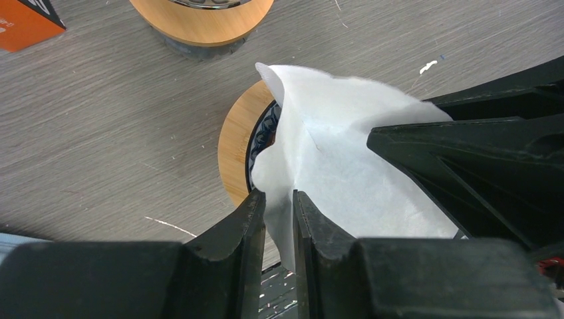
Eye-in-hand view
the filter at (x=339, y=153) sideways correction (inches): 1.3 right
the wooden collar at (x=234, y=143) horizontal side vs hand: left
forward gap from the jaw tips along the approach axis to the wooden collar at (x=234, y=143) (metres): 0.053
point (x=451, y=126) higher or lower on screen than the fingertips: higher
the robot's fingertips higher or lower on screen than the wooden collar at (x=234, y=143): lower
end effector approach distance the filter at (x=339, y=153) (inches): 0.8
